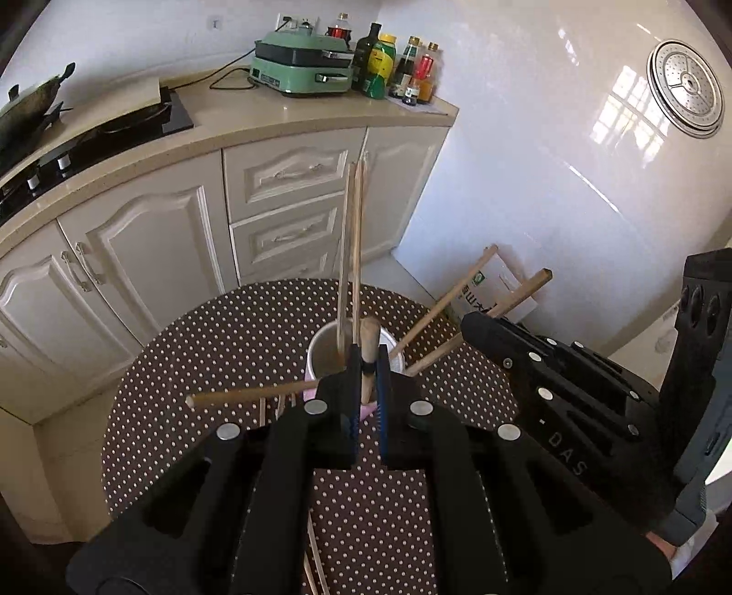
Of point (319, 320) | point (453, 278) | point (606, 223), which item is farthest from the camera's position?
point (453, 278)

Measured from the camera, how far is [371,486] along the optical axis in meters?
0.243

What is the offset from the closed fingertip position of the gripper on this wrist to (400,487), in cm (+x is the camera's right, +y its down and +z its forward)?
(3.5, 18.6, 11.5)

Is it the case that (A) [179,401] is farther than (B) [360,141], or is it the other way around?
(B) [360,141]

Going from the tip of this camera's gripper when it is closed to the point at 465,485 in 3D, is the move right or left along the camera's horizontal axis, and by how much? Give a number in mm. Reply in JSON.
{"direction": "right", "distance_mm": 22}

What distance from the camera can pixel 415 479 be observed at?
255mm

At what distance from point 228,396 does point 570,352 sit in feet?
0.601

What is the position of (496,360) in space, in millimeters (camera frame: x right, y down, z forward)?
(64, 39, 127)

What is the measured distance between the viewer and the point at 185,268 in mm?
632

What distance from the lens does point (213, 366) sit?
0.282 meters

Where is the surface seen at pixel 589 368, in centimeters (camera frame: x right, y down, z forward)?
(12.1, 4.7, 11.3)

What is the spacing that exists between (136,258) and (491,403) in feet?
2.492

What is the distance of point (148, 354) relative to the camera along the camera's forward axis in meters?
0.261

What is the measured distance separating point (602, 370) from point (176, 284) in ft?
2.786

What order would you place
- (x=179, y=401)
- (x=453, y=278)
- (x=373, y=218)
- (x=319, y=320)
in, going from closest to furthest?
(x=179, y=401), (x=319, y=320), (x=373, y=218), (x=453, y=278)

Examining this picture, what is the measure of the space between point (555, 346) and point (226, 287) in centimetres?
86.8

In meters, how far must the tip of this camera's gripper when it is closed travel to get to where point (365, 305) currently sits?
0.255

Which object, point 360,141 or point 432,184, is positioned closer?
point 360,141

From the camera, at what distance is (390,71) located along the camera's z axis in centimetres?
71.8

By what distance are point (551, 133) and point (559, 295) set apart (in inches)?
21.71

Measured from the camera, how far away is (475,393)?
1.113ft

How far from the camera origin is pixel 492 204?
928 millimetres

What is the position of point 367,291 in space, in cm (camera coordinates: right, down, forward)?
(0.0, 1.2, 40.3)

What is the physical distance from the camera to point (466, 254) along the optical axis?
110.1 cm

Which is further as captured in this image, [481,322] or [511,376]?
[481,322]

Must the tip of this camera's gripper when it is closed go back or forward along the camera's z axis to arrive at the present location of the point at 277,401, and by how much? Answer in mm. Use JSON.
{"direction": "forward", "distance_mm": 149}

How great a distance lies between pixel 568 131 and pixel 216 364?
1.005 m
